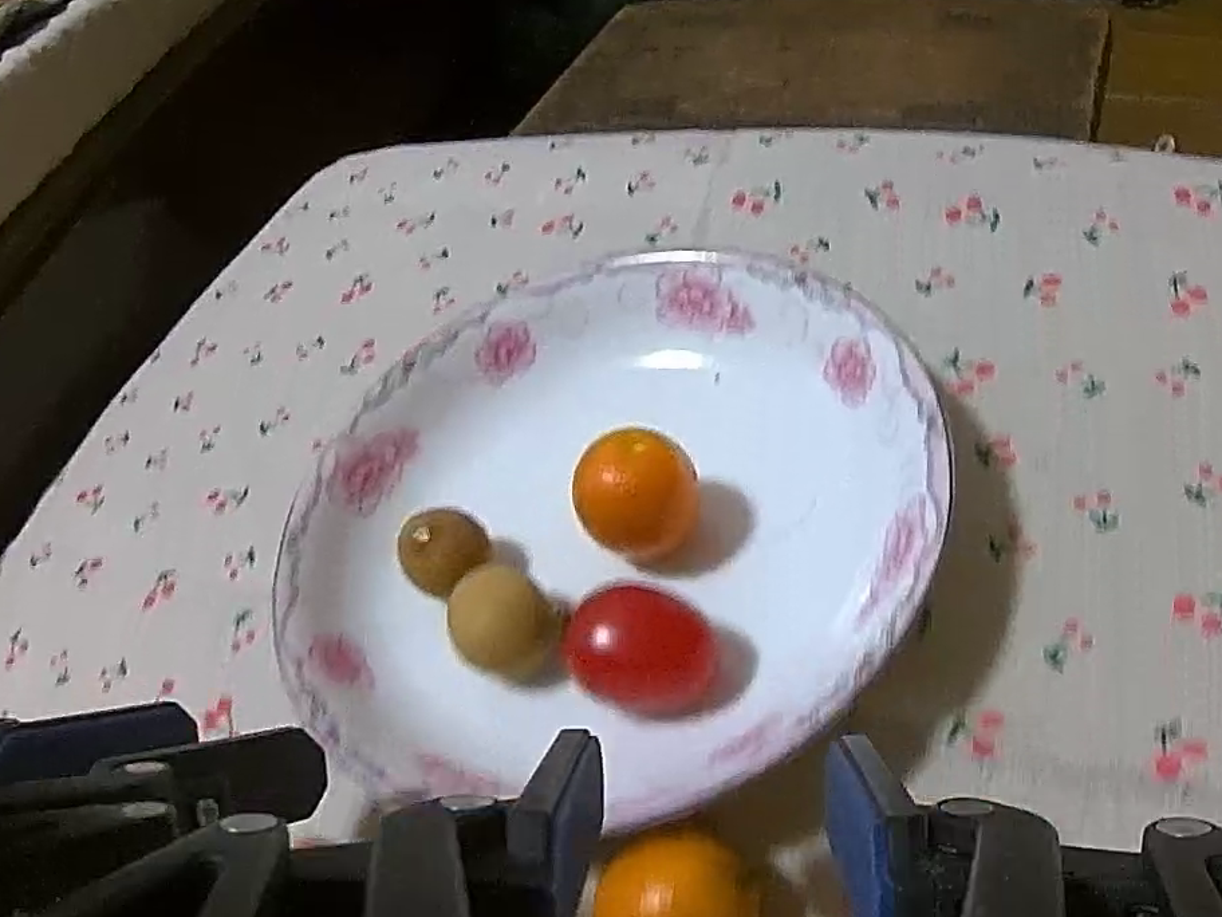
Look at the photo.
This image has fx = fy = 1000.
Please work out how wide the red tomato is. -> 1.4 inches
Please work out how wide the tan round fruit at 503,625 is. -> 1.2 inches
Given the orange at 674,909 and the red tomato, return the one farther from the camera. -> the red tomato
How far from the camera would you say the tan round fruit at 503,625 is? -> 9.6 inches
